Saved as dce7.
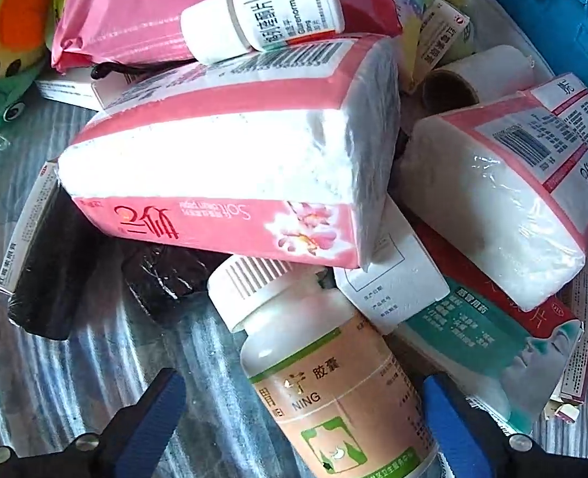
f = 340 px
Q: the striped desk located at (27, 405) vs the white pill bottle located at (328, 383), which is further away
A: The striped desk is the farther one.
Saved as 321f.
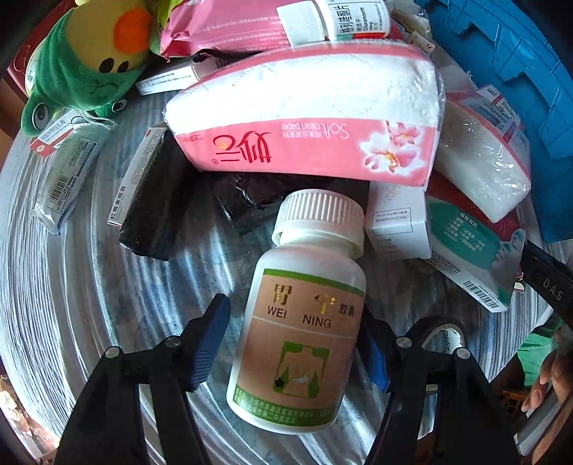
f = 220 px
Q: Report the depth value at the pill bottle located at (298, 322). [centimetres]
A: The depth is 7.5 centimetres.
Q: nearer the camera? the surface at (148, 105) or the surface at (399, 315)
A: The closer one is the surface at (399, 315).
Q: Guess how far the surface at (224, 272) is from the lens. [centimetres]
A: Estimated at 12.5 centimetres.
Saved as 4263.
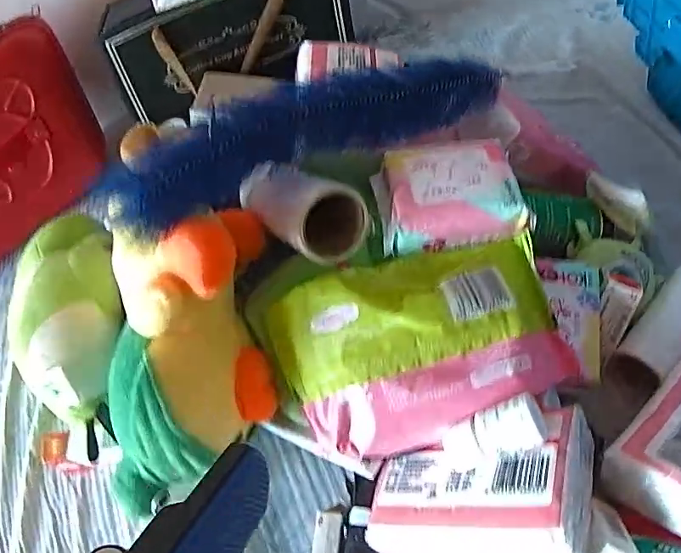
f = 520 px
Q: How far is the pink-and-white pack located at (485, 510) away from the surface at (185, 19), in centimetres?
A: The distance is about 53.1 centimetres.
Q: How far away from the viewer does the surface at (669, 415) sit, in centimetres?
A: 25.7 centimetres.
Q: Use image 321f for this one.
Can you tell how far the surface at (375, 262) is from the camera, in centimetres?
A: Around 12.7 centimetres.
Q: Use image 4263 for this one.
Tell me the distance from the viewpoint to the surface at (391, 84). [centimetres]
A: 34.9 centimetres from the camera.
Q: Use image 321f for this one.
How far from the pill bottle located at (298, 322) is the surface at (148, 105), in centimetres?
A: Around 23.3 centimetres, point to point.
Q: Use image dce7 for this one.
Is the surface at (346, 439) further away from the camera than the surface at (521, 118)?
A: no
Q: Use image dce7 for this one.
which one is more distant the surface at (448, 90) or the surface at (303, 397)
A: That would be the surface at (448, 90).
